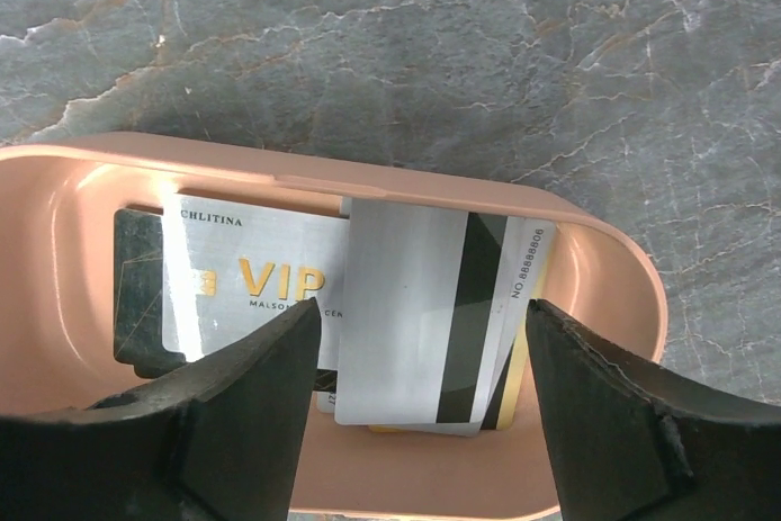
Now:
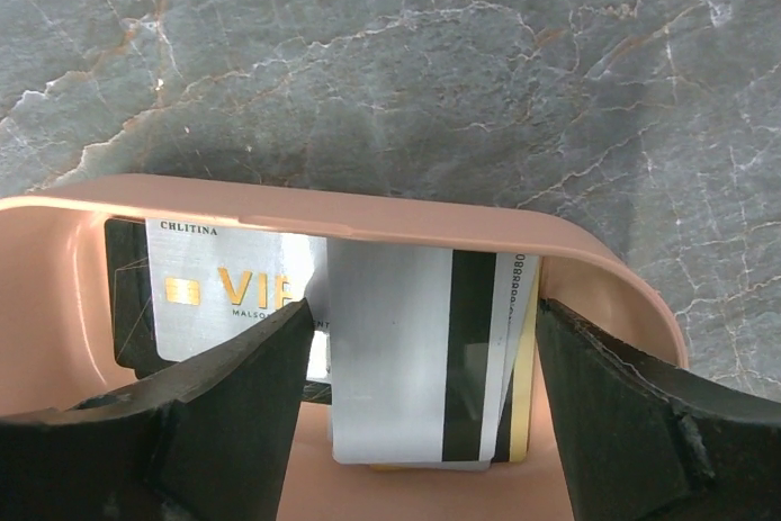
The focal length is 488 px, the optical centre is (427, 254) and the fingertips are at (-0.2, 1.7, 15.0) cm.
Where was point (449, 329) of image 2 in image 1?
[456, 295]
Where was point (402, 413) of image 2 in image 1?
[403, 376]
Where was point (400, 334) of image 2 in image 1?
[409, 298]
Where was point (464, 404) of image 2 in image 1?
[461, 369]
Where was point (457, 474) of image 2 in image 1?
[449, 438]
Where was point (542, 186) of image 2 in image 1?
[534, 165]
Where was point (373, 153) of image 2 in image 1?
[379, 126]
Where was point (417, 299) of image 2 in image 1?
[429, 266]
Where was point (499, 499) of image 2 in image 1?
[485, 463]
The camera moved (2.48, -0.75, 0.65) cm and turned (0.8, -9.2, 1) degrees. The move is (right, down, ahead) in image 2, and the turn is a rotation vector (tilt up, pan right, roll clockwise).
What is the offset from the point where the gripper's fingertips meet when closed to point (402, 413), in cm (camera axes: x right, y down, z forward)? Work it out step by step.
Match in image 1: (403, 376)
Lens distortion: small
With the camera's turn undone = (403, 376) rotated by (-0.8, 9.2, -1) degrees = (484, 384)
Shift in x = 484 - 402 = 82 px
Pixels from centre = 484 - 427 = 57 px
Depth = (focal length * move right - pixels from centre * move ahead) / shift = (488 * 2.48 - 57 * 0.65) / 82 = (1210.24 - 37.05) / 82 = 1173.19 / 82 = 14.3 cm
Right of the camera = (x - centre x) * depth / focal length = (402 - 427) * 14.3 / 488 = -0.7 cm
Down from the camera = (y - centre y) * depth / focal length = (413 - 254) * 14.3 / 488 = 4.7 cm
From the fingertips = (right, down, depth) - fingertips = (-0.7, 4.7, 14.3) - (-0.2, 1.7, 15.0) = (-0.5, 3.0, -0.7) cm
If I closed now, would that point be between the fingertips? maybe
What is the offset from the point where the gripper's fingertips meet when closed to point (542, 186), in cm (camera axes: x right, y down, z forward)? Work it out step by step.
Match in image 1: (534, 165)
Lens distortion: small
With the camera's turn undone = (534, 165) rotated by (-0.8, 9.2, -1) degrees = (618, 165)
Shift in x = 618 - 542 = 76 px
Pixels from centre = 618 - 427 = 191 px
Depth = (focal length * move right - pixels from centre * move ahead) / shift = (488 * 2.48 - 191 * 0.65) / 76 = (1210.24 - 124.15) / 76 = 1086.09 / 76 = 14.3 cm
Right of the camera = (x - centre x) * depth / focal length = (542 - 427) * 14.3 / 488 = 3.4 cm
Down from the camera = (y - centre y) * depth / focal length = (186 - 254) * 14.3 / 488 = -2.0 cm
From the fingertips = (right, down, depth) - fingertips = (3.4, -2.0, 14.3) - (-0.2, 1.7, 15.0) = (3.6, -3.7, -0.7) cm
If I closed now, would that point be between the fingertips? no
